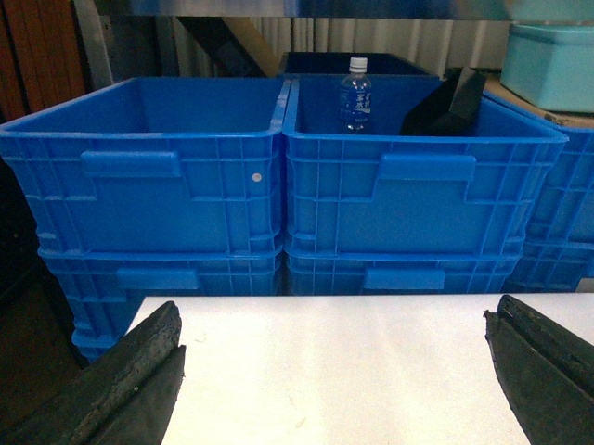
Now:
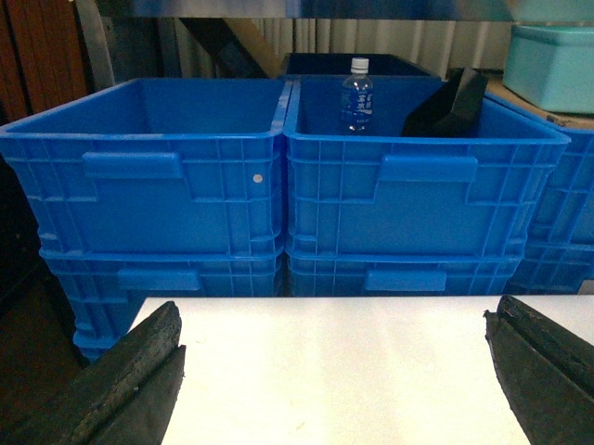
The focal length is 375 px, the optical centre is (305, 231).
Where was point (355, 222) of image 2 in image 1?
[354, 221]
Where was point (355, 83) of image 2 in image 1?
[354, 82]
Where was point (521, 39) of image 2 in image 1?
[519, 38]
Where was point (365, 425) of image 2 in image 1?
[364, 422]
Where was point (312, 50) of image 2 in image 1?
[310, 49]
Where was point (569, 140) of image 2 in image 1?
[567, 139]
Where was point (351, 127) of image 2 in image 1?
[349, 126]
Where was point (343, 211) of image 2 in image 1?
[342, 210]
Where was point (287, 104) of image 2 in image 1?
[286, 103]
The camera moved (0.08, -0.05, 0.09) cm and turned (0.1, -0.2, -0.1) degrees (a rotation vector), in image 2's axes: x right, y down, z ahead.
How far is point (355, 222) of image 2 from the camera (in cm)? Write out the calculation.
In image 1: (354, 221)
Lens distortion: small
With the camera's turn undone = (354, 221) rotated by (-0.1, 0.2, 0.1) degrees = (355, 222)
Parallax in x = 355 - 355 = 0 px, too small to triangulate
Estimated depth ≈ 45.4 cm
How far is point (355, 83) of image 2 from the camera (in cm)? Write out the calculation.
In image 1: (354, 82)
Lens distortion: small
With the camera's turn undone = (354, 82) rotated by (-0.1, 0.2, 0.1) degrees = (356, 83)
Parallax in x = 356 - 355 = 1 px, too small to triangulate
Estimated depth ≈ 68.1 cm
